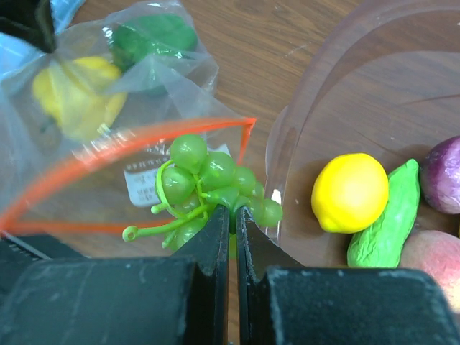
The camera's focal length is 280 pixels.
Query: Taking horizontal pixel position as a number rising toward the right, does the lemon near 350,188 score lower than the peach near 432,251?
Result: yes
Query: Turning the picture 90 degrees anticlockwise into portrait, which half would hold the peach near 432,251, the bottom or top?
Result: top
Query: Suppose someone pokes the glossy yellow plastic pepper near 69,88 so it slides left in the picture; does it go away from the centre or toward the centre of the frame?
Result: away from the centre
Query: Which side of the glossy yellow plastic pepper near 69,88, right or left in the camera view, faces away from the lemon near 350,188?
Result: left
